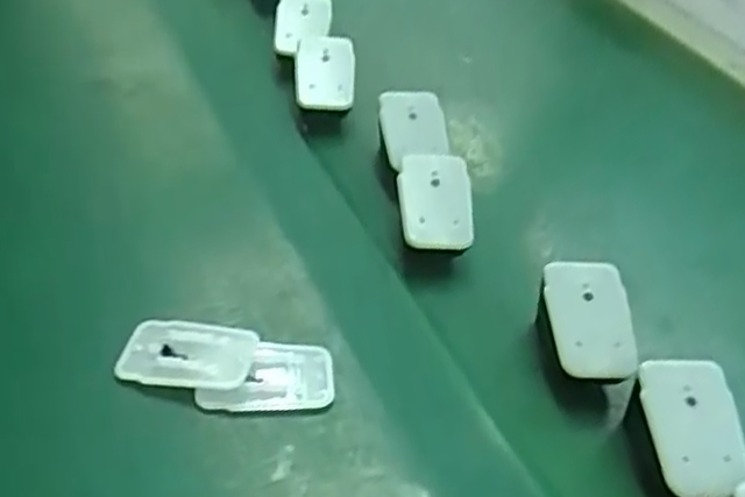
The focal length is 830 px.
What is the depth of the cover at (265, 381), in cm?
43.1
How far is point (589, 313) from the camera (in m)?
0.434
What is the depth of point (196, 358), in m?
0.430
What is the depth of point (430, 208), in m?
0.500
